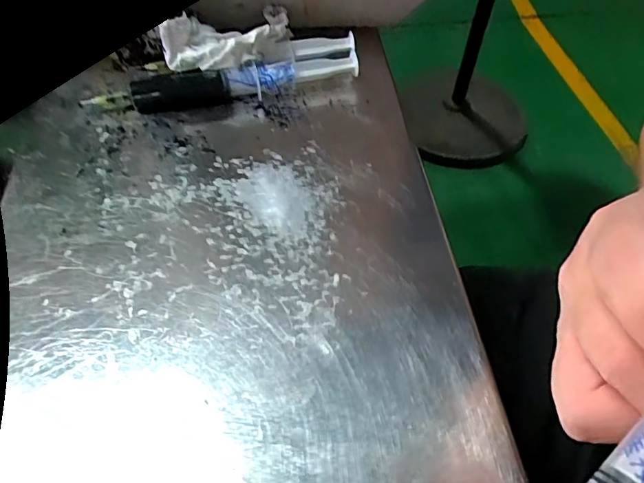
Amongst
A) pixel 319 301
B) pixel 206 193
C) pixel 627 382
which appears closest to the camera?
pixel 627 382

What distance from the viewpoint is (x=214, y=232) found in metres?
0.261

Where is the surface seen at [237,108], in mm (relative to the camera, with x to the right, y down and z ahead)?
(-56, -88, 328)

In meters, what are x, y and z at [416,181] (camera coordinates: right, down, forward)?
(0.055, -0.035, 0.292)

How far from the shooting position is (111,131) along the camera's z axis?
0.307 metres

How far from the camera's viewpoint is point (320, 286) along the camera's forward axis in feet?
0.796

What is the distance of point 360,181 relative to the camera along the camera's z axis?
0.937 ft

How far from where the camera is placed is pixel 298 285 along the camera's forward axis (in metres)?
0.242

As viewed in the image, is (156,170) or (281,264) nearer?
(281,264)

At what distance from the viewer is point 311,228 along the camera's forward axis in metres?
0.264

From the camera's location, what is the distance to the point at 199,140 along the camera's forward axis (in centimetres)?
30.3

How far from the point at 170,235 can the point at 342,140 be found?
0.119 meters

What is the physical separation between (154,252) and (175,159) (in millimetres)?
67

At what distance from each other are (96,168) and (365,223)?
158mm

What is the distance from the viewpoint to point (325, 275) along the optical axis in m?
0.246

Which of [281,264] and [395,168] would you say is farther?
[395,168]

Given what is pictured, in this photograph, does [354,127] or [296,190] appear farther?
[354,127]

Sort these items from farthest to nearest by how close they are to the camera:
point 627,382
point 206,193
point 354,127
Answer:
point 354,127
point 206,193
point 627,382

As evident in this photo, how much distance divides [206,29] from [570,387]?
0.291 metres

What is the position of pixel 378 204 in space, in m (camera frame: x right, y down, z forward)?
(0.031, -0.021, 0.277)

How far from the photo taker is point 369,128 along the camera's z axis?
316mm

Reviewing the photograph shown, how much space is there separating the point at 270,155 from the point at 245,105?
0.051 metres

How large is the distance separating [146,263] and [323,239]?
9.0 cm
